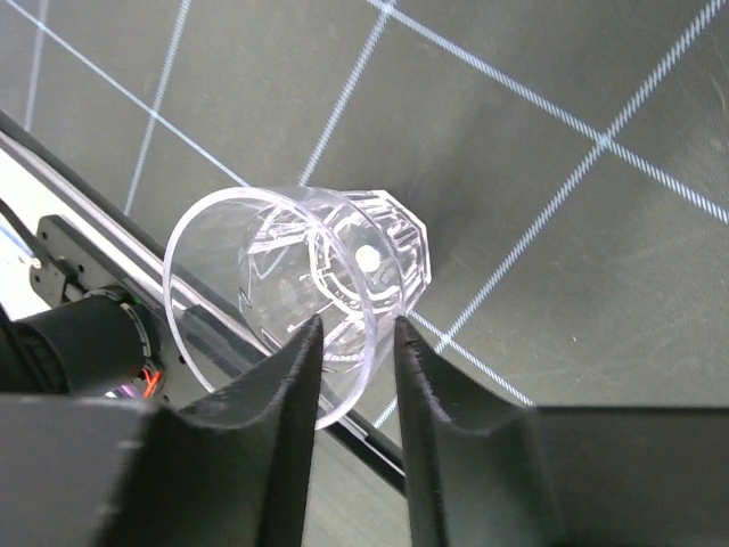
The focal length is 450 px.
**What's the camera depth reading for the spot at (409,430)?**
The spot at (409,430) sits about 9.3 centimetres away.

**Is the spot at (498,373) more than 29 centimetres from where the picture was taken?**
No.

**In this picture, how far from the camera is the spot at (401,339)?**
The depth is 12.4 centimetres.

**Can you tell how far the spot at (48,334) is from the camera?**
I'd say 24.1 centimetres.

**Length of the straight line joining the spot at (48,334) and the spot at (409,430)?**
Around 23.5 centimetres.

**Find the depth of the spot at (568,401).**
The camera is 19.9 centimetres from the spot at (568,401).

